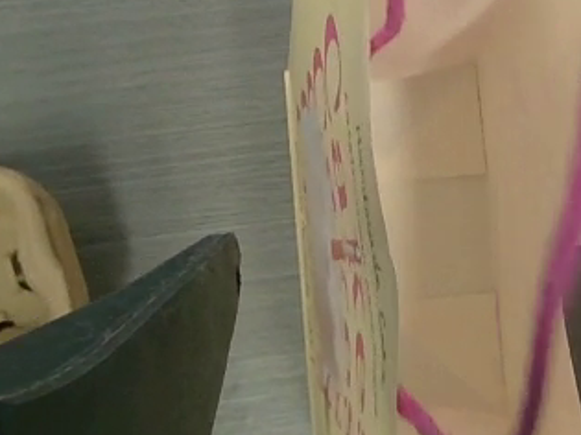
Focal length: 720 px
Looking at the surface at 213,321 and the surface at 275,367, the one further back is the surface at 275,367.
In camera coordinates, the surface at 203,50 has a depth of 42 cm.
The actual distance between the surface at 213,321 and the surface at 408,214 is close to 28 cm.
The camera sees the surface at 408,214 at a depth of 40 cm.
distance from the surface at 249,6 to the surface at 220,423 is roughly 24 cm
